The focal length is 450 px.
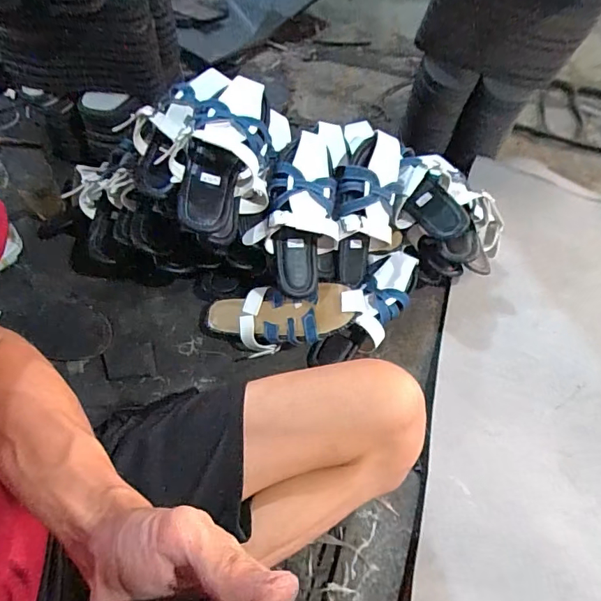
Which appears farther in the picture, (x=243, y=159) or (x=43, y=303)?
(x=43, y=303)

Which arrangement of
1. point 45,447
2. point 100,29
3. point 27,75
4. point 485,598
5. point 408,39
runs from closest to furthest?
point 45,447 → point 485,598 → point 100,29 → point 27,75 → point 408,39

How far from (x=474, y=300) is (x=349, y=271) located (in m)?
0.241

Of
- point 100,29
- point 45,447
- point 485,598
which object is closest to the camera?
point 45,447

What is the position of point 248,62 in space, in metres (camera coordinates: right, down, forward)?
(-0.121, -0.545, 1.062)

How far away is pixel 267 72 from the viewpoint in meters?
1.081

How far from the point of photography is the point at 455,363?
0.726 metres

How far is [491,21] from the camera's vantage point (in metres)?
0.731

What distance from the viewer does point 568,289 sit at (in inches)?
31.85

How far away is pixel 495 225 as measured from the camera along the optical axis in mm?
776

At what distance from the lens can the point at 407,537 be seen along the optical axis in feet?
1.862

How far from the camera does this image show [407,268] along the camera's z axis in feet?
2.344

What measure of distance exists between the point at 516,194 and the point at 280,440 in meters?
0.705

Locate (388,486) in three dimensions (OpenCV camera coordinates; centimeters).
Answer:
(8.7, 18.7, 45.2)

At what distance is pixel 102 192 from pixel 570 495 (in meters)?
0.798

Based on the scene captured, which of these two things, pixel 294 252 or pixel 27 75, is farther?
pixel 27 75

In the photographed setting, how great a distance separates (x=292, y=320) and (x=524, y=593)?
0.442 meters

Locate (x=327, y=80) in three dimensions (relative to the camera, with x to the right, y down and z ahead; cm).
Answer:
(5.8, -49.3, 104.6)

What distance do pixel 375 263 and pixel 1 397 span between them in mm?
568

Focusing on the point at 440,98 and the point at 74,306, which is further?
the point at 440,98

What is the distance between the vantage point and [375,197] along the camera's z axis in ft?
2.205

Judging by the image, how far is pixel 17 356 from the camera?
1.149 ft

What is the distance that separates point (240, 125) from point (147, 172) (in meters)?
0.151
